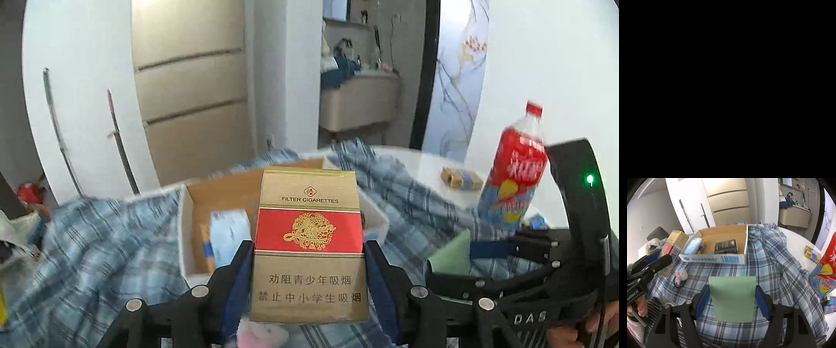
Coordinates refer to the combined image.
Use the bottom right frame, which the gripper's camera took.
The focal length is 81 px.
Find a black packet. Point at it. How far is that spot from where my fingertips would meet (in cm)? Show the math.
Where the fingertips would meet: pixel (731, 287), depth: about 12.9 cm
Black packet: pixel (726, 246), depth: about 22.0 cm
Forward = object depth - fingertip depth = 22.0 - 12.9 = 9.1 cm
Right of the fingertips: about -1.4 cm
Down from the fingertips: about -8.8 cm
Distance = sqrt(forward^2 + right^2 + down^2) = sqrt(9.1^2 + (-1.4)^2 + (-8.8)^2) = 12.7 cm
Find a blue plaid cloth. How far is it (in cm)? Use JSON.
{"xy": [770, 256], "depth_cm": 20.8}
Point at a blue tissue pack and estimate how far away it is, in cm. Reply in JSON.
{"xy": [692, 246], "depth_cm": 24.9}
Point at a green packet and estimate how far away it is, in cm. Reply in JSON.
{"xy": [733, 295], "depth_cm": 11.2}
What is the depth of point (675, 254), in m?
0.12
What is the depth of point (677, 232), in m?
0.12
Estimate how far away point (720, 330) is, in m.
0.12
